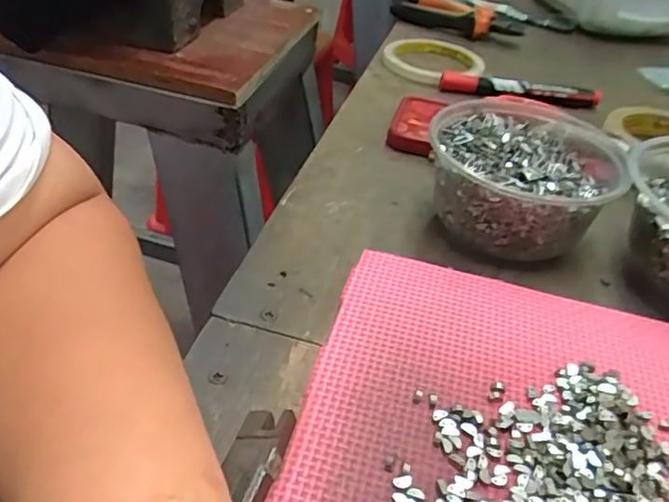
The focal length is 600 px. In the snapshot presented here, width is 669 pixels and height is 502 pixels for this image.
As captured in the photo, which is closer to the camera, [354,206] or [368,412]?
[368,412]

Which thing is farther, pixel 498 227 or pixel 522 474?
pixel 498 227

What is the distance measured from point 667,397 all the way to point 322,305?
164 millimetres

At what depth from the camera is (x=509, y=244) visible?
0.338 m

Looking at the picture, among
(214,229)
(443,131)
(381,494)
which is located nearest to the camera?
(381,494)

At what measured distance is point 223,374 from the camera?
272mm

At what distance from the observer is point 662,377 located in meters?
0.275

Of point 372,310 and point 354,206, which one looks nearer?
point 372,310

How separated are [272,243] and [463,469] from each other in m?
0.173

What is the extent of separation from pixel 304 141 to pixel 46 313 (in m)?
0.707

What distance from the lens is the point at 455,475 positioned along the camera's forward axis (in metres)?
0.225

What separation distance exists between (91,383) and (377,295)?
0.150m

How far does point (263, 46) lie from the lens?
0.679m

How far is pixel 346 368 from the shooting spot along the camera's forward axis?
10.32 inches

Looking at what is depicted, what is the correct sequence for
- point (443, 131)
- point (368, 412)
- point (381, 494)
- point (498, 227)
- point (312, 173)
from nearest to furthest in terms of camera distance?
point (381, 494)
point (368, 412)
point (498, 227)
point (443, 131)
point (312, 173)

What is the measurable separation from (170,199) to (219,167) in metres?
0.078

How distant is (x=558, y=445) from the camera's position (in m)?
0.236

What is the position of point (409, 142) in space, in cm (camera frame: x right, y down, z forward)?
(5.5, -8.0, 44.6)

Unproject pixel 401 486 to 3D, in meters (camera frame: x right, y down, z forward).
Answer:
(0.024, 0.086, 0.220)

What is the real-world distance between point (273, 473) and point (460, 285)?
14.4 cm

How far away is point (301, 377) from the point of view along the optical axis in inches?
10.83

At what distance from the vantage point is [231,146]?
627 mm

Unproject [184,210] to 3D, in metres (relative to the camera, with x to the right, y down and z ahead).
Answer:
(-0.170, -0.046, 0.682)
